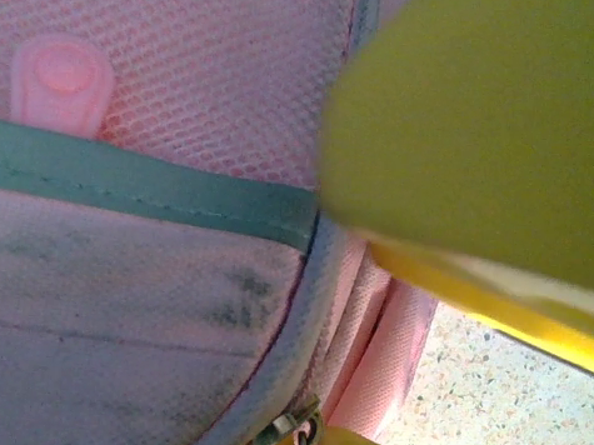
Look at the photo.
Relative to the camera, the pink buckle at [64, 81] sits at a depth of 0.07 meters.
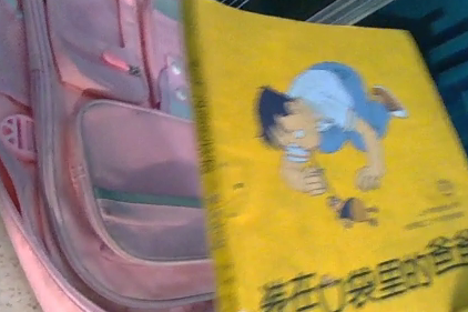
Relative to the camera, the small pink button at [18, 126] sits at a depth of 0.31 meters.
